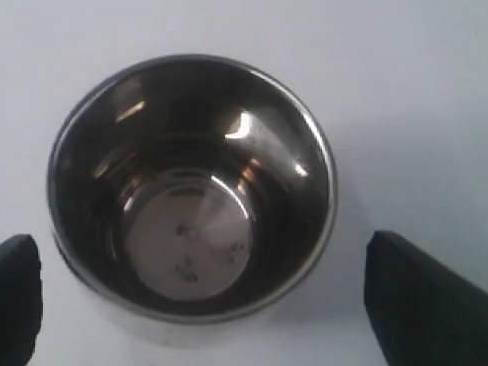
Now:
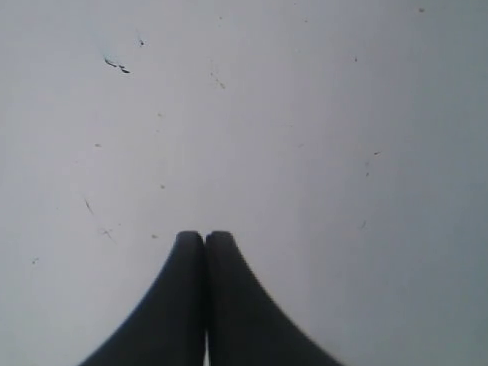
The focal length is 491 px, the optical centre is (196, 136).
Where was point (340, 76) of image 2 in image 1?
out of view
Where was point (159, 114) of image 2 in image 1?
out of view
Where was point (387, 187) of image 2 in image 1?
out of view
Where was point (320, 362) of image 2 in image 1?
on the gripper
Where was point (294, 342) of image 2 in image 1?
on the gripper
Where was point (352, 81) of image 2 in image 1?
out of view
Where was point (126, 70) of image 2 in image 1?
out of view
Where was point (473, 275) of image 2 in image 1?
out of view
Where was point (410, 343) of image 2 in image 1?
out of view
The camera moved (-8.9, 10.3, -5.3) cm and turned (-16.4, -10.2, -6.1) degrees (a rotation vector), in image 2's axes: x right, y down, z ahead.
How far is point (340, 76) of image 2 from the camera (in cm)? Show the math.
Same point in image 1: out of view, so can't triangulate
Estimated depth ≈ 23.1 cm
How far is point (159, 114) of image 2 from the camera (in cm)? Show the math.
Same point in image 1: out of view, so can't triangulate
Estimated depth ≈ 23.6 cm
